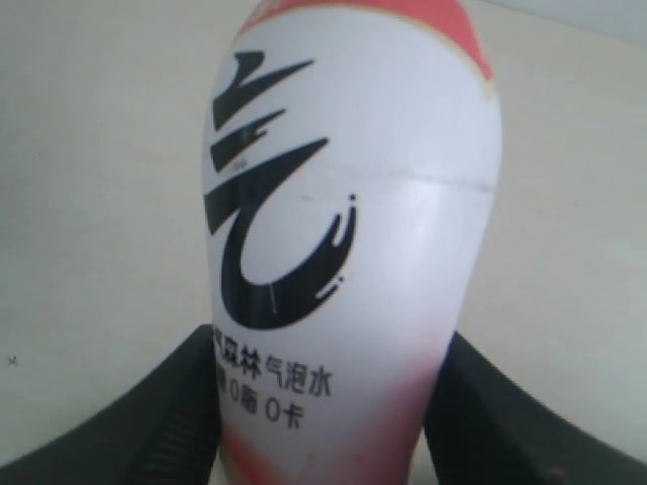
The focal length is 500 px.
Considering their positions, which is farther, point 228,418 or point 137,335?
point 137,335

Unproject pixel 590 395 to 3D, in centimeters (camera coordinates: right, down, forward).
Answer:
(19.9, 12.8, 37.2)

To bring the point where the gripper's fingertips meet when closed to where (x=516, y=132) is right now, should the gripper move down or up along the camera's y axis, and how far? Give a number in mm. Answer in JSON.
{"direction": "up", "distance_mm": 105}

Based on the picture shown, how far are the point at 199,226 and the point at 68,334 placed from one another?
126 millimetres

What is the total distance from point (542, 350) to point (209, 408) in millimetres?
337

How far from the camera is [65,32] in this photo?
16.28 inches

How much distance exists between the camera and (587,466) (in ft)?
0.213

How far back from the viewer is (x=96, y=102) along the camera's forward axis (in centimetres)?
40.5

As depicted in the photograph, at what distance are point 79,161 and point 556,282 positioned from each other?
0.383 m

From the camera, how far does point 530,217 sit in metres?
0.389

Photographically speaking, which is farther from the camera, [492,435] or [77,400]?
[77,400]

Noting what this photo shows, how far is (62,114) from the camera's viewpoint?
1.323 feet

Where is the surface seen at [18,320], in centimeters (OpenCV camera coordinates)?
(-22.9, 7.4, 38.0)

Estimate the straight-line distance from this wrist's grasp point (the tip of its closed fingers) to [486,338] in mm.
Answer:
290

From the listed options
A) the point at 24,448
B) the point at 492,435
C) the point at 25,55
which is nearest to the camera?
the point at 492,435

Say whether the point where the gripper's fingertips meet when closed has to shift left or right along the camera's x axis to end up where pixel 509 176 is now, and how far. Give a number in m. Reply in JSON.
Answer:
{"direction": "right", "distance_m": 0.146}

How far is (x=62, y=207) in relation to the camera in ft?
1.286

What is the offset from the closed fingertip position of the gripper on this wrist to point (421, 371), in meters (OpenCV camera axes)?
(0.017, -0.006, -0.026)

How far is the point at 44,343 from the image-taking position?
1.242ft

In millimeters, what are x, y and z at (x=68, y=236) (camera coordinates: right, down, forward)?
(-196, 11, 389)

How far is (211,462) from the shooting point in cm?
10.6

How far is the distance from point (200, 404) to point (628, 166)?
0.406 metres

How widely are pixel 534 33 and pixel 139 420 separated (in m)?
0.431

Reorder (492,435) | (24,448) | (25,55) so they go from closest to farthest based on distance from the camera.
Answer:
(492,435) → (24,448) → (25,55)

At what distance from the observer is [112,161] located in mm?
398

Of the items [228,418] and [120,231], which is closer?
[228,418]

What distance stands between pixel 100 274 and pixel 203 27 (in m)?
0.215
